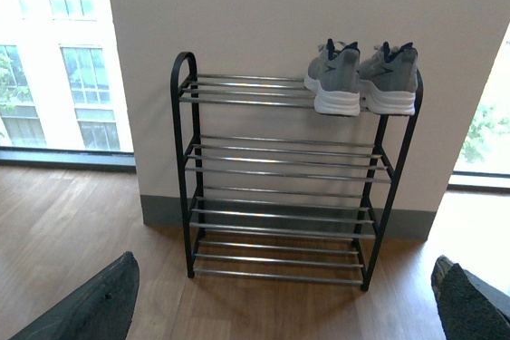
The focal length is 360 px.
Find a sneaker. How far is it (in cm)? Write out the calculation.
Position in the image: (389, 72)
Endpoints: (388, 43), (388, 113)
Span in pixels = 113 − 43 = 70 px
Physical span ≈ 12.3 cm
Depth = focal length × physical span ÷ span in pixels = 360 × 12.3 ÷ 70 = 63.3 cm
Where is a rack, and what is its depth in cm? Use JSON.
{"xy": [284, 247], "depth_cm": 101.0}
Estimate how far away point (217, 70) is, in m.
0.850
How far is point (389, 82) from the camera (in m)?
0.630
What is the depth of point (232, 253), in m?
1.012
